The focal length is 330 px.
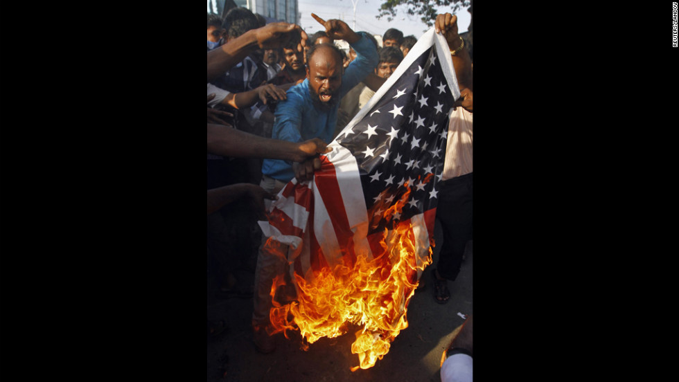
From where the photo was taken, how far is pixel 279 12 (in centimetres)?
304

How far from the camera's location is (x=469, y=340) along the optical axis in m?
2.63

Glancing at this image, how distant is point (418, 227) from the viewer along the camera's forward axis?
3176 mm

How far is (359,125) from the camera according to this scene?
2941 mm

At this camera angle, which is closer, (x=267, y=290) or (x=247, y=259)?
(x=267, y=290)

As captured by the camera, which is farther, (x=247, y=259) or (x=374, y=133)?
(x=247, y=259)

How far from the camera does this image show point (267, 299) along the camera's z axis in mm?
2949

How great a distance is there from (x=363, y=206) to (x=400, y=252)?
0.65 meters

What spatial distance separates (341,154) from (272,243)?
0.97m

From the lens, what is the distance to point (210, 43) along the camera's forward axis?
10.2ft

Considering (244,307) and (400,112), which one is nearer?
(400,112)

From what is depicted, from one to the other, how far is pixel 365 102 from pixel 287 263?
5.83 ft

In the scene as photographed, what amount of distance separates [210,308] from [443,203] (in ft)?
8.87

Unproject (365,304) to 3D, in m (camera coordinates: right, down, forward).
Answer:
(0.24, 1.05, 3.05)

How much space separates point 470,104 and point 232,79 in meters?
2.43

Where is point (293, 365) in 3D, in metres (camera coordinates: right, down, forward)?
(-0.41, 1.54, 2.92)

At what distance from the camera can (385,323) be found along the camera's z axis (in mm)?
3123

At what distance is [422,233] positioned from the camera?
320 centimetres

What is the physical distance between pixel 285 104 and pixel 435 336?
2703 millimetres

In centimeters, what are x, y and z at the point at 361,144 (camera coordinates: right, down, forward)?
(19, -41, 290)

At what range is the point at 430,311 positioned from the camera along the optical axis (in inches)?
141
